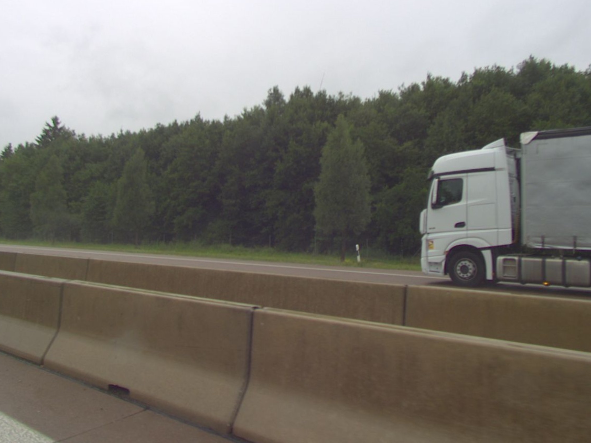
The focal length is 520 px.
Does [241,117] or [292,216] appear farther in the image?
[241,117]

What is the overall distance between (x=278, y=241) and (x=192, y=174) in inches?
620

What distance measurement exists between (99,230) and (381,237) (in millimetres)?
42218

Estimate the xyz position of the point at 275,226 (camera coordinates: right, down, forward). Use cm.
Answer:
(-206, 46, 5203)

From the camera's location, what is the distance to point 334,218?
36.8 meters

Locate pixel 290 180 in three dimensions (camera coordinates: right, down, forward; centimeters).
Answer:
(-57, -390, 5113)

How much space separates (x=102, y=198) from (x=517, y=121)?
5182 centimetres

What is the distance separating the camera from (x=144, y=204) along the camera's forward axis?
170 feet

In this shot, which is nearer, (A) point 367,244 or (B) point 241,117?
(A) point 367,244

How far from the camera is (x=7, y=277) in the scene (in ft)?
34.6

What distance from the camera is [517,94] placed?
51.9 meters

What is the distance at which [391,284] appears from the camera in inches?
632

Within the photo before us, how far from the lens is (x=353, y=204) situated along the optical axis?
1430 inches

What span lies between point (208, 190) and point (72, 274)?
171 ft

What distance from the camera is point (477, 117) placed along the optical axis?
45977 millimetres

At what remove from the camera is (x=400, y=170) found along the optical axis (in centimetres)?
4571

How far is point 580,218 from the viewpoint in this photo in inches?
519

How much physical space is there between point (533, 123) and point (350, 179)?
18.4m

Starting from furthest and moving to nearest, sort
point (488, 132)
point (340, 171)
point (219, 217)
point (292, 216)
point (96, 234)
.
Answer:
point (96, 234) → point (219, 217) → point (292, 216) → point (488, 132) → point (340, 171)

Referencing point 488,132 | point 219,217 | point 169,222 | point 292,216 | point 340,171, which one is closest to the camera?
point 340,171

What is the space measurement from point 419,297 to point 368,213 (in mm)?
26003

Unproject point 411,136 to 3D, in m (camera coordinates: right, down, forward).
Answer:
(10.98, -7.89, 50.91)
